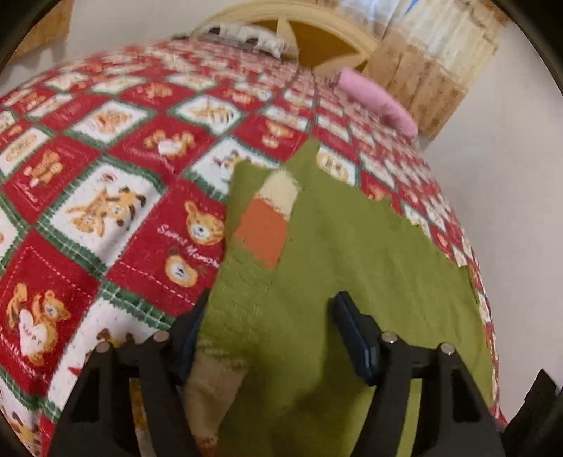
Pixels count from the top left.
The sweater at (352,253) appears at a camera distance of 152 mm.
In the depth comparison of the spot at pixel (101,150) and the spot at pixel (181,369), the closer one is the spot at pixel (181,369).
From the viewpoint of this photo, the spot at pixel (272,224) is 132 mm away.
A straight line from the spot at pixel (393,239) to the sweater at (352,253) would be 86 mm long.
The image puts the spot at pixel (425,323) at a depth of 150 mm.
